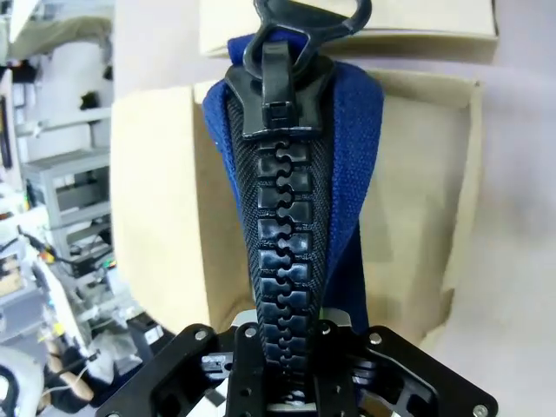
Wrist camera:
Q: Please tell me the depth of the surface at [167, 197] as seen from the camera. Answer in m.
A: around 0.253 metres
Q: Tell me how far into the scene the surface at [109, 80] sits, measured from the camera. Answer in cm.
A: around 203.0 centimetres
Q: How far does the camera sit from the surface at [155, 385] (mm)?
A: around 87 millimetres
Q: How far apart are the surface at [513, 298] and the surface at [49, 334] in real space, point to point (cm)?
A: around 234.8 centimetres
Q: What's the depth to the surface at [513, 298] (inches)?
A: around 7.5 inches
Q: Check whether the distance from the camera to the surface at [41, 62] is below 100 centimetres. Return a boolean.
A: false
